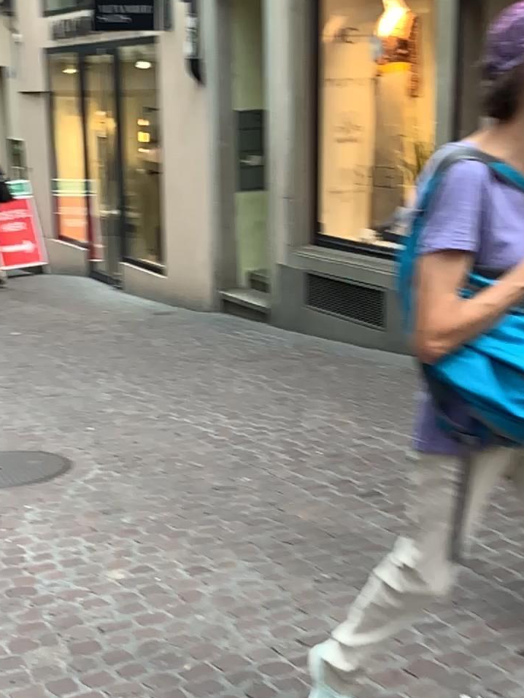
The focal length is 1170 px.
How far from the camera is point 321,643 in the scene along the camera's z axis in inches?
116

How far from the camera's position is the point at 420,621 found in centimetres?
346

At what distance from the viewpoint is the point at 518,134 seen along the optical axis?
2295 millimetres

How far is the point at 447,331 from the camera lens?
7.58ft

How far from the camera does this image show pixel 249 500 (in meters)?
4.69

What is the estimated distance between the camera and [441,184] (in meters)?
2.33

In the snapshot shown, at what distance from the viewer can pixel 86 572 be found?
3.93 metres

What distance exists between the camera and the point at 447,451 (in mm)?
2409
